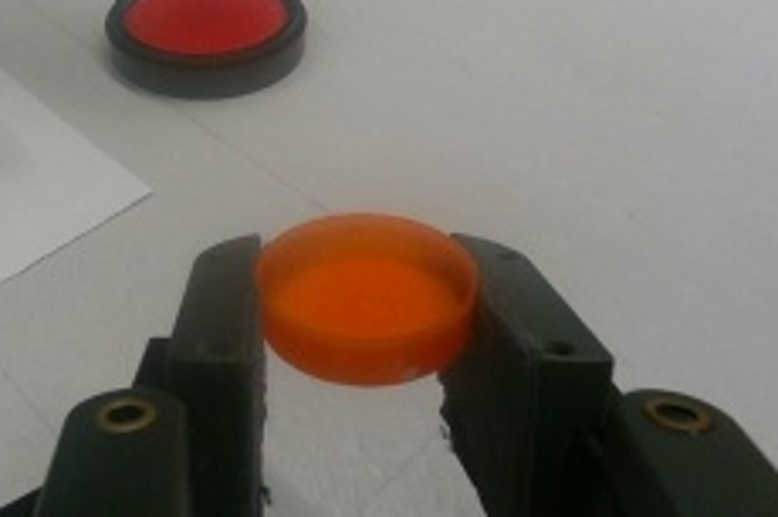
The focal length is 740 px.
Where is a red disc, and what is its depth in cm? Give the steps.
Position in the image: (204, 15)
Opposite edges: (126, 16), (285, 16)
Size in the image = 285 - 126 = 159 px
Physical size ≈ 5.5 cm
Distance from the camera = focal length * physical size / size in the image = 740 * 5.5 / 159 = 25.6 cm
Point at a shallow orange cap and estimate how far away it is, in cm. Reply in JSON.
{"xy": [367, 322], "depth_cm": 7.5}
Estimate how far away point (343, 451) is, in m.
0.15
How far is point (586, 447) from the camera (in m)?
0.07
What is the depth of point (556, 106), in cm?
23.9
